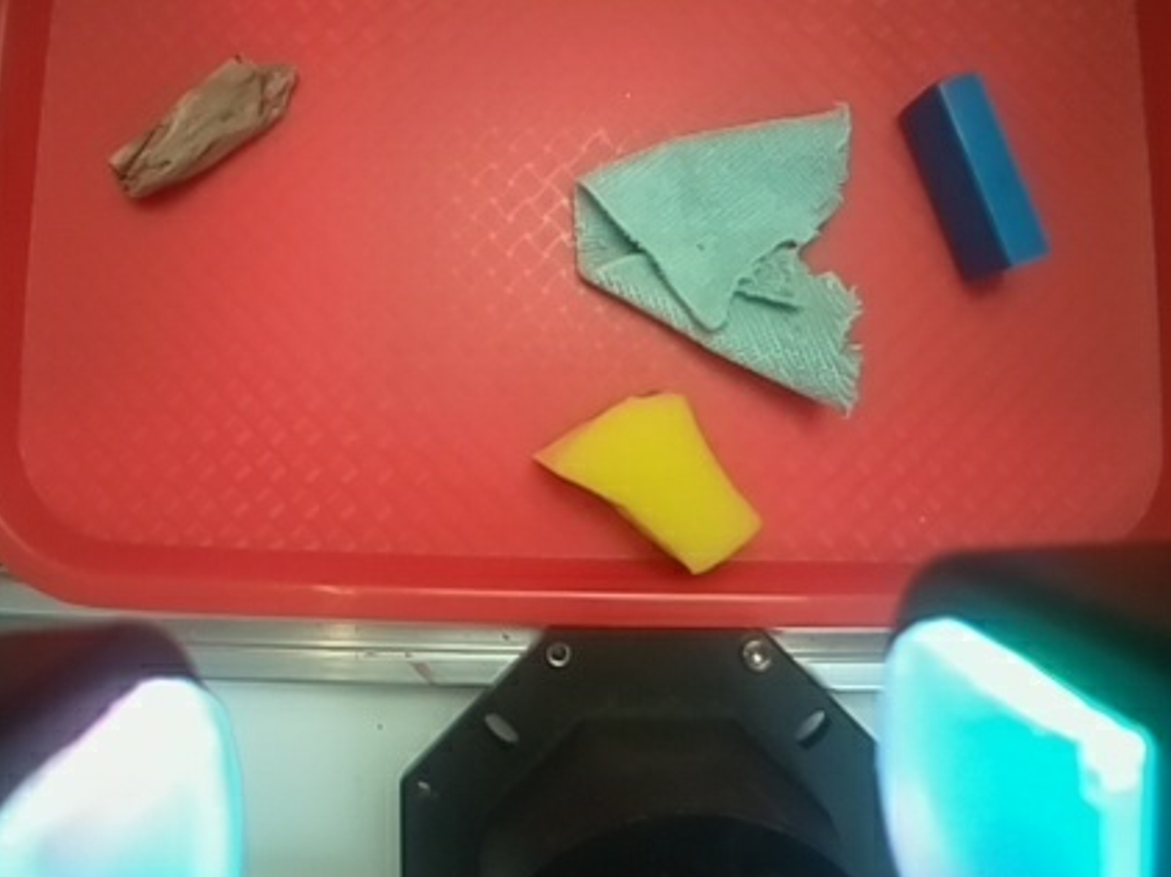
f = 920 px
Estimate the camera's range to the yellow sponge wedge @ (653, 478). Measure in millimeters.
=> The camera is 257 mm from the yellow sponge wedge @ (653, 478).
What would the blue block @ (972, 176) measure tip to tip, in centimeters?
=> About 6.0 cm, I think.
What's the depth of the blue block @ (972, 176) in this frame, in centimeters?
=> I'd estimate 27.2 cm.
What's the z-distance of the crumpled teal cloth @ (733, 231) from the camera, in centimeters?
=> The depth is 27.9 cm.
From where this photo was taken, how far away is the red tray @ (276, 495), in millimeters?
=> About 284 mm from the camera.
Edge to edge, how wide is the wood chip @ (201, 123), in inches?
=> Around 0.9 in across.
